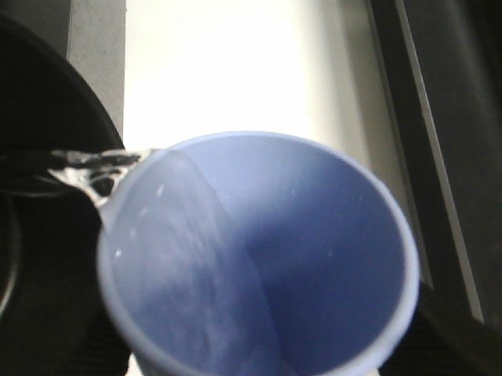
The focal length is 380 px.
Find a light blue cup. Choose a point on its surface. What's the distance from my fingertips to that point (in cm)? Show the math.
Where the fingertips would meet: pixel (256, 283), depth ≈ 11.7 cm
Light blue cup: pixel (256, 256), depth ≈ 14.4 cm
Forward = object depth - fingertip depth = 14.4 - 11.7 = 2.7 cm
Right of the fingertips ≈ 0.0 cm
Down from the fingertips ≈ -0.3 cm
Total distance = √(forward² + right² + down²) = √(2.7² + 0.0² + (-0.3)²) = 2.7 cm
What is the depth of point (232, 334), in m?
0.134
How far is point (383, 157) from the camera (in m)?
0.368
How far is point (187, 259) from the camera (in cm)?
12.0
